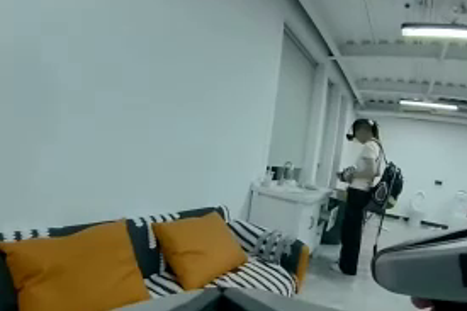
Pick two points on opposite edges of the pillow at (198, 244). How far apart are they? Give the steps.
Actual size ~ 33.3 cm
Endpoints: (184, 219), (216, 275)
Size in pixels = sqrt((216 - 184)**2 + (275 - 219)**2) = 64 px
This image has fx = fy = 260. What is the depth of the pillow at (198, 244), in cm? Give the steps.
Depth = focal length * actual size / size in pixels = 260 * 33.3 / 64 = 135.3 cm
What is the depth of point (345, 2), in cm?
238.0
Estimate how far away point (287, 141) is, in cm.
303.6
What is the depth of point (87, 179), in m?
1.026
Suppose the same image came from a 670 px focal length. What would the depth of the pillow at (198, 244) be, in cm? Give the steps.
Depth = focal length * actual size / size in pixels = 670 * 33.3 / 64 = 348.6 cm
